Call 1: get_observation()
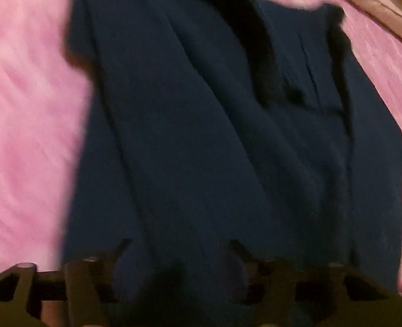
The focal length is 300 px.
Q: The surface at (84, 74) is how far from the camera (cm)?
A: Around 24.2 centimetres
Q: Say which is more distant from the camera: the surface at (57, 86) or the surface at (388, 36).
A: The surface at (388, 36)
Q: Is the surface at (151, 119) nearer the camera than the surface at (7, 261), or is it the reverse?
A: The surface at (7, 261)
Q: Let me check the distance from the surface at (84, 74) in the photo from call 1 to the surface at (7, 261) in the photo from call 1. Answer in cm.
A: Around 16.6 centimetres
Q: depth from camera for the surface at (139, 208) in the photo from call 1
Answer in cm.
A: Around 20.9 centimetres
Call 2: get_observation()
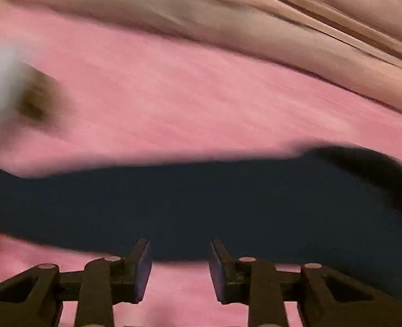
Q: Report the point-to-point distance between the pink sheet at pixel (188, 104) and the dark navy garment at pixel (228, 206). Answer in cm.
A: Around 17.8 centimetres
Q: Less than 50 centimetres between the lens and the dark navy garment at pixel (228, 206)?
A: Yes
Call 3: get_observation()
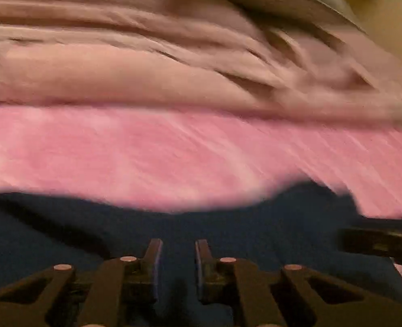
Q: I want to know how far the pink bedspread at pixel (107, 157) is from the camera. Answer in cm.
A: Around 27.9 centimetres
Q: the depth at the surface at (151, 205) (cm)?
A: Around 25.9 centimetres
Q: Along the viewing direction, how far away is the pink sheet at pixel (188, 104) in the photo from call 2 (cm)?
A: Around 44.2 centimetres
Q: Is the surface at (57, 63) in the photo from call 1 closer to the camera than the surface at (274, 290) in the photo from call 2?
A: No
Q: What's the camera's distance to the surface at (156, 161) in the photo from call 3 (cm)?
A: Around 30.1 centimetres
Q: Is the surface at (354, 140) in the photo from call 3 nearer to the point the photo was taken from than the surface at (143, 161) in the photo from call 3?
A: No
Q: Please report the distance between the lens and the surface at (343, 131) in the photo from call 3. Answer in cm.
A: Around 55.8 centimetres
